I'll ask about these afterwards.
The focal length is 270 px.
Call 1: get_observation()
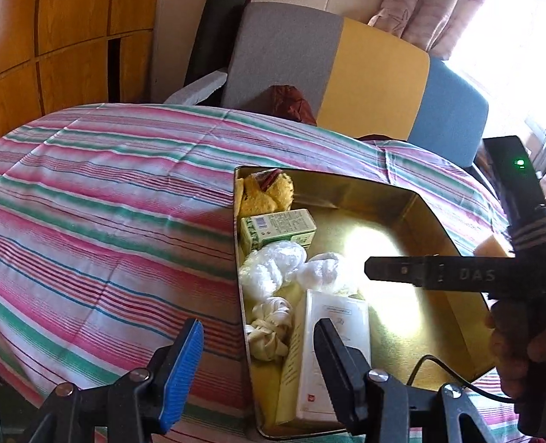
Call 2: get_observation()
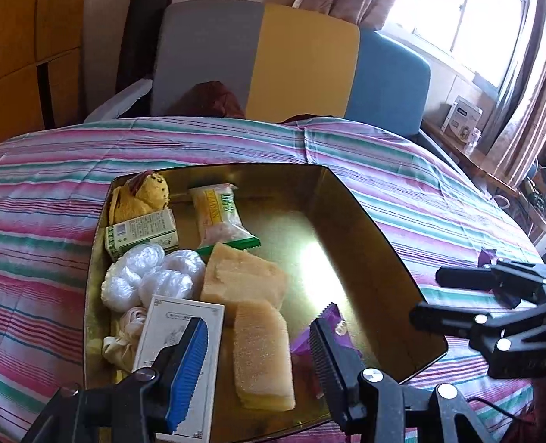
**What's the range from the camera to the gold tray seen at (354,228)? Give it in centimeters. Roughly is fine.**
30 centimeters.

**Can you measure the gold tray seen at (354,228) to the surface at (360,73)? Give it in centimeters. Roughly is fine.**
88 centimeters.

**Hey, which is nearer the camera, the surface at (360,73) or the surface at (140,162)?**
The surface at (140,162).

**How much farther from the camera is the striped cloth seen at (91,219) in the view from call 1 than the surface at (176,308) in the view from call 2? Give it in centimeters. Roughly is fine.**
10 centimeters.

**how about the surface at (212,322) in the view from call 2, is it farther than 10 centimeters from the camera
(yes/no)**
Yes.

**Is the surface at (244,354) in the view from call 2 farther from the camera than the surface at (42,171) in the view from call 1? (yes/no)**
No.

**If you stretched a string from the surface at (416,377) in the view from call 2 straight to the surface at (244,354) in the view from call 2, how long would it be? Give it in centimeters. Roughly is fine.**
18 centimeters.

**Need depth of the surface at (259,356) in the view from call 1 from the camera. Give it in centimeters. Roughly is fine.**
18 centimeters.

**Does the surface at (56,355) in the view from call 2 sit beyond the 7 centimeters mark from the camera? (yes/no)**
Yes.

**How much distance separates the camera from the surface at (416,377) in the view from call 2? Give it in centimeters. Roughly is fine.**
20 centimeters.

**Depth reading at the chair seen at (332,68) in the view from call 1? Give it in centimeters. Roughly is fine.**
88 centimeters.

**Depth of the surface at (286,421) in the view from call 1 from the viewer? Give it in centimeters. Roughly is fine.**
13 centimeters.

